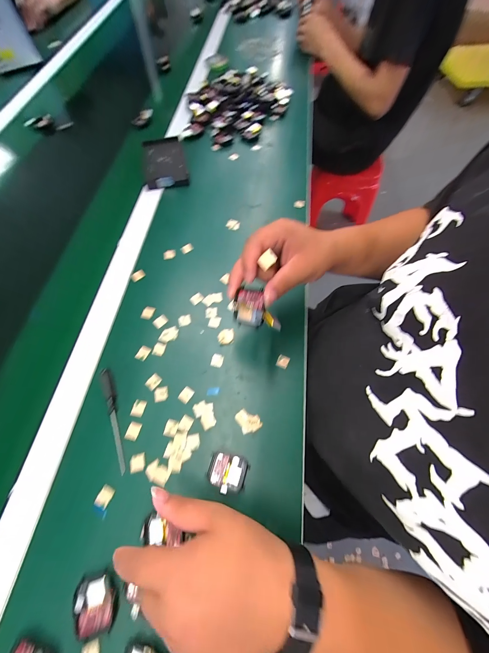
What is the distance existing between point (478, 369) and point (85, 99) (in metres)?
1.894

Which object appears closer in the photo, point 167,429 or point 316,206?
point 167,429

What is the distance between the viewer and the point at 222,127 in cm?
60.1

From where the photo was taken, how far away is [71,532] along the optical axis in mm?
289

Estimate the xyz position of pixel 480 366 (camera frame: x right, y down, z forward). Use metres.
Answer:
(0.162, 0.028, 0.177)

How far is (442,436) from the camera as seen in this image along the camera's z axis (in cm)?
19.1

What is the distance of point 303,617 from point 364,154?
1.202 metres

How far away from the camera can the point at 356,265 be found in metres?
0.351

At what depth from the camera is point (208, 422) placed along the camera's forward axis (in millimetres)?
338

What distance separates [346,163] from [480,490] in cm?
112.3

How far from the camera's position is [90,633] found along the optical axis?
249 millimetres

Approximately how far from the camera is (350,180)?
105.7 cm

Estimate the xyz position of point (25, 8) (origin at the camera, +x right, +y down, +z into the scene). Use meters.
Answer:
(-0.748, -1.087, 0.882)

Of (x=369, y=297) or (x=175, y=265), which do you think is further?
(x=175, y=265)

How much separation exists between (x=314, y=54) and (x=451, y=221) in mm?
946

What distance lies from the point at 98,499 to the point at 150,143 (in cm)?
66.1

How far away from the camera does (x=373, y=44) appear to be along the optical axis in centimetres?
67.7

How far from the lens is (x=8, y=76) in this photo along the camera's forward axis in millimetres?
775

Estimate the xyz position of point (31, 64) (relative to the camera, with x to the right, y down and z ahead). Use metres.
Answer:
(-0.624, -0.767, 0.756)

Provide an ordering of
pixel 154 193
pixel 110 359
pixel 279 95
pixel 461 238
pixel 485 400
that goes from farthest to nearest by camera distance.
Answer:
1. pixel 279 95
2. pixel 154 193
3. pixel 110 359
4. pixel 461 238
5. pixel 485 400

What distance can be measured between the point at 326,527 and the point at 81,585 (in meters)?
0.348

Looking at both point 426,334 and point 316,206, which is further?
point 316,206

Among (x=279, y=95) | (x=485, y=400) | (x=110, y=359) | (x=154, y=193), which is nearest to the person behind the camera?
(x=485, y=400)
